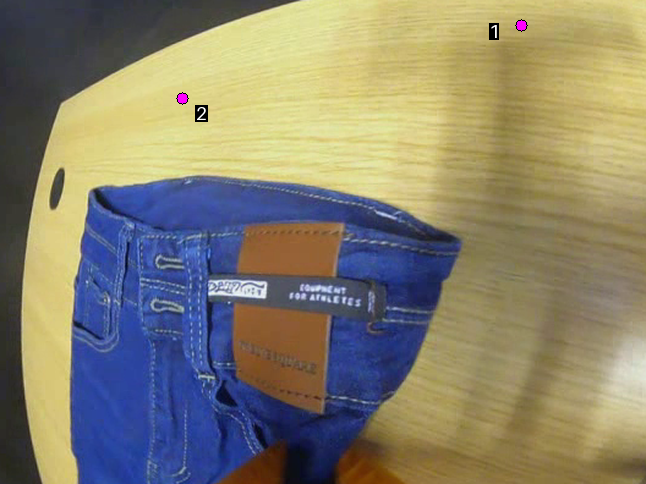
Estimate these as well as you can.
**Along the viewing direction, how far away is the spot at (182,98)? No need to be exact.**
236 mm

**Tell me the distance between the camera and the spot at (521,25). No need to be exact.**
113 mm

